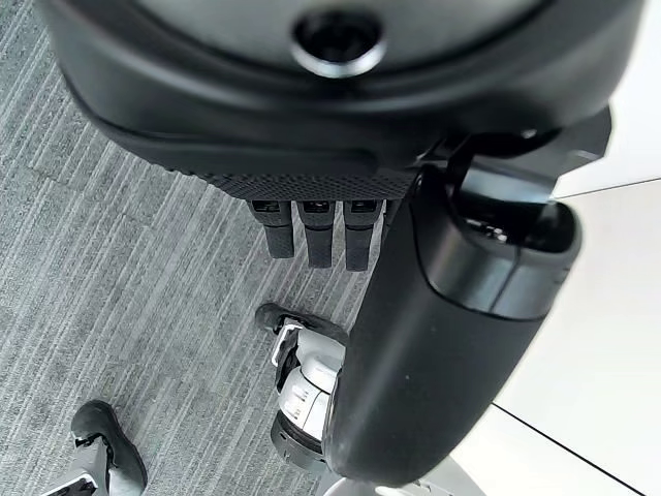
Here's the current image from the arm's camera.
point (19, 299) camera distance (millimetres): 524
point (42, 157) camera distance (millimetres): 506
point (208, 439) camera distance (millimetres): 604
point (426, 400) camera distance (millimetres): 77
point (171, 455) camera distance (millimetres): 592
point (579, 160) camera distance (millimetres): 61
